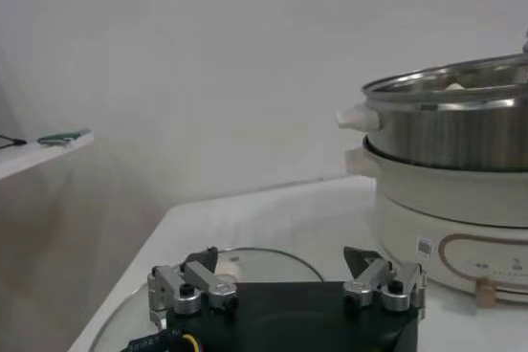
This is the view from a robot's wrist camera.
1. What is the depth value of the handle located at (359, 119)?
about 36.2 centimetres
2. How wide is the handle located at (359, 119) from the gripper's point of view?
about 4.3 centimetres
